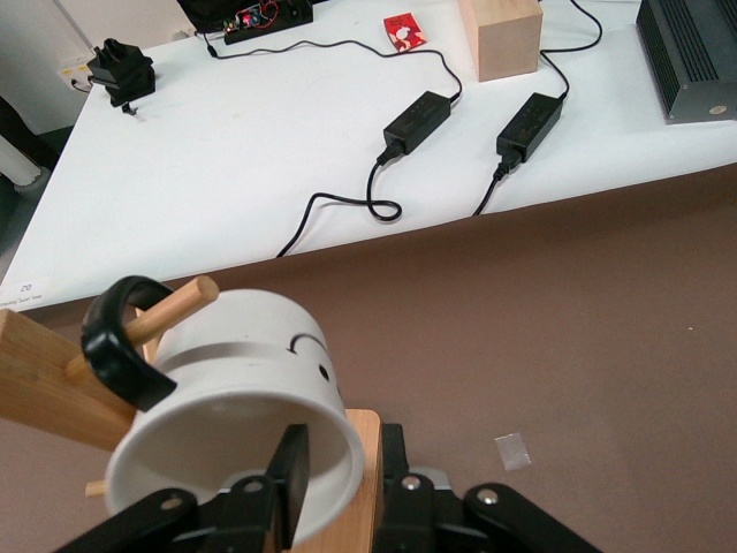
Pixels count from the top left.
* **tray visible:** False.
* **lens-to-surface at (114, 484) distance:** 6.6 inches.
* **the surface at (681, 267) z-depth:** 18.7 inches.
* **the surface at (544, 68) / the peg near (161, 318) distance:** 29.2 inches.
